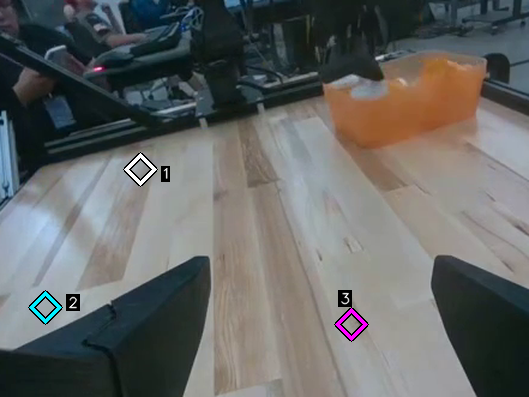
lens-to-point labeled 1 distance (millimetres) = 604
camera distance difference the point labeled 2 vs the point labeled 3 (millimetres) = 99
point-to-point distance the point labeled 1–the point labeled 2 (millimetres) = 283
